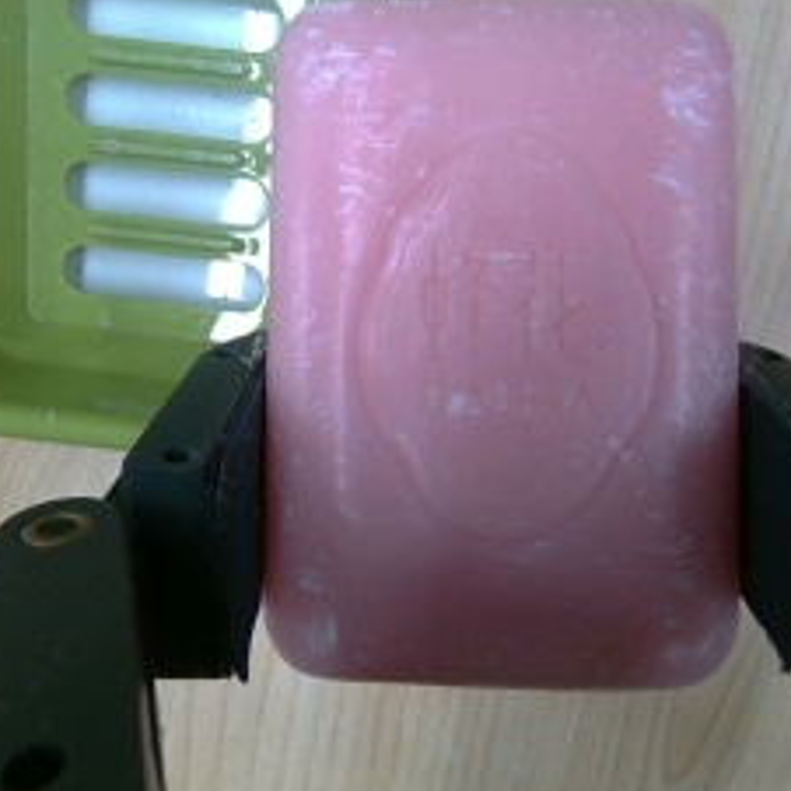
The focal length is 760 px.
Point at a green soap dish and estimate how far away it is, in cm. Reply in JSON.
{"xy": [68, 71], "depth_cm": 14.9}
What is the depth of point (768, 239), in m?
0.164
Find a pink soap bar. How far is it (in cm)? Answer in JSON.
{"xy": [505, 386], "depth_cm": 7.0}
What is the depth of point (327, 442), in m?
0.070
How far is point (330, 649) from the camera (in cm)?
7.1
